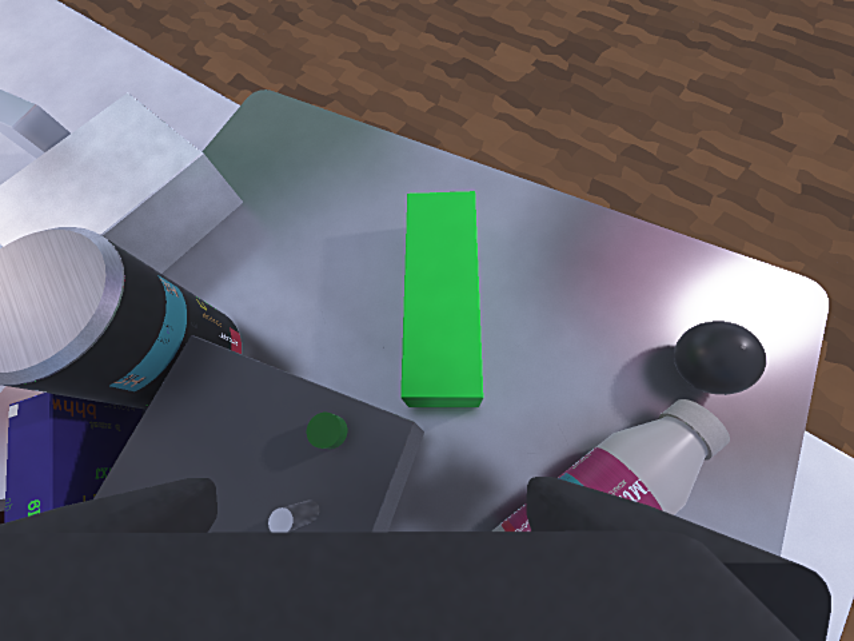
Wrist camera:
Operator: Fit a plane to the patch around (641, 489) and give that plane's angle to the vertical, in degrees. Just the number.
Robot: 88
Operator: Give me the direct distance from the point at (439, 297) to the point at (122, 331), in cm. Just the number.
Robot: 15.4
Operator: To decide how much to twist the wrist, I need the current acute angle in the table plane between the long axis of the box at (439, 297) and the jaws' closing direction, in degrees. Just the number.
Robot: 89
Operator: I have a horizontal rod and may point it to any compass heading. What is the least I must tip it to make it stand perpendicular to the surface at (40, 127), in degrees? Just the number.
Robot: 0
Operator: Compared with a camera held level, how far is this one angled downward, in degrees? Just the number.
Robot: 70
